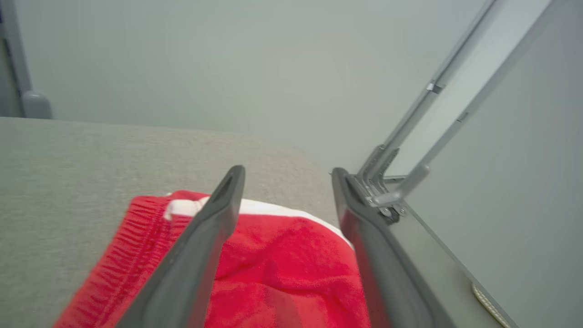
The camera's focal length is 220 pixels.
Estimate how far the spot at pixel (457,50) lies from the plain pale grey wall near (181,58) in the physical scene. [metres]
0.658
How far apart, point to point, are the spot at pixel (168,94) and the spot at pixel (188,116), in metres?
0.061
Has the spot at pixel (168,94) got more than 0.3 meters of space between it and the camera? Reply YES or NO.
YES.
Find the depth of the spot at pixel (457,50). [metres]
0.552
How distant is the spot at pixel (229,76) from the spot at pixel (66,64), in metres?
0.284
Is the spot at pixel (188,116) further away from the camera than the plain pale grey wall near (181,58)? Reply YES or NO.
YES.
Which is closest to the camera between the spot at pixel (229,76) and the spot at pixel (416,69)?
spot at pixel (229,76)
